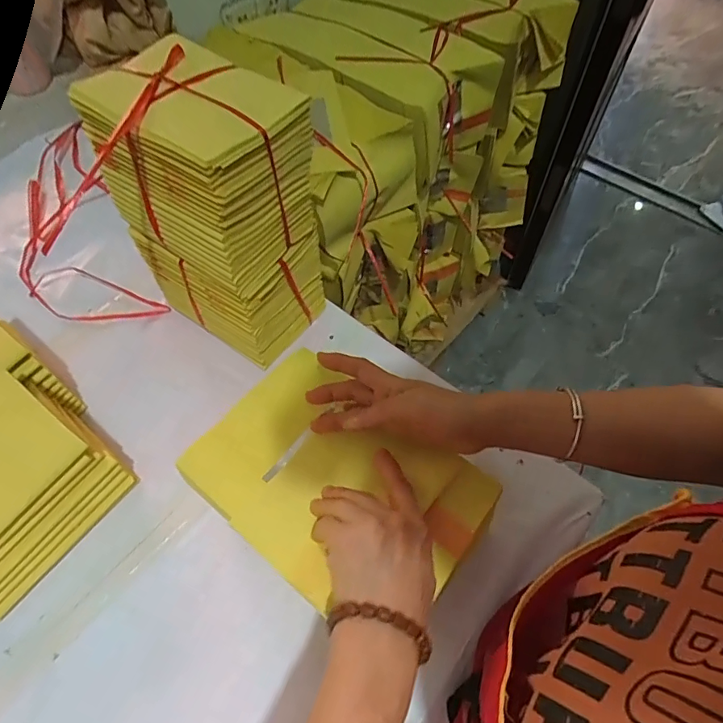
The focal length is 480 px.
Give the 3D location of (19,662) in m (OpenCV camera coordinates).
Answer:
(-0.302, 0.265, 0.425)

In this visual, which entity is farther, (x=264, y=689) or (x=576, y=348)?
(x=576, y=348)

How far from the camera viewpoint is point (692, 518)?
22.1 centimetres

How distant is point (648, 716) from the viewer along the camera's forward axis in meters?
0.161

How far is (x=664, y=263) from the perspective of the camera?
1.968 m

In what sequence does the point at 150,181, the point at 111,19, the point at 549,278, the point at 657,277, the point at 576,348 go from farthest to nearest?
the point at 657,277, the point at 549,278, the point at 576,348, the point at 111,19, the point at 150,181

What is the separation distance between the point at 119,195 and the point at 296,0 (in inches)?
29.92

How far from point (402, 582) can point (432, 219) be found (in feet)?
3.162

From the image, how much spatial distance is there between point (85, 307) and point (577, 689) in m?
0.655

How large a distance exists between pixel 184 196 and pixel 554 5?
98.5cm

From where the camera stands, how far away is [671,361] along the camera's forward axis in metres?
1.686

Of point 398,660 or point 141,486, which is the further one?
point 141,486

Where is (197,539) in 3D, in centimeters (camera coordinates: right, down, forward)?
(-15.8, 17.1, 46.2)

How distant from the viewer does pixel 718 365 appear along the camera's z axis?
1.709 meters

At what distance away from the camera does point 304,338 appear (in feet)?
1.928

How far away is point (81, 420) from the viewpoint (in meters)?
0.519

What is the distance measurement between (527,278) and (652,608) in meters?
1.692

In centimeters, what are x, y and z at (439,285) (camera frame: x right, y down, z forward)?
(21.0, -20.6, 129.9)

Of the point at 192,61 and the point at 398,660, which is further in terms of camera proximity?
the point at 192,61

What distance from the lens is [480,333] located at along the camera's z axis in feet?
5.425

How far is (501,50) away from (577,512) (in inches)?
32.14

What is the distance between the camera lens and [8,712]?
407mm

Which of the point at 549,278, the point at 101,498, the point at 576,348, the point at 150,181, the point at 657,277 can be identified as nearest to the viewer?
the point at 150,181
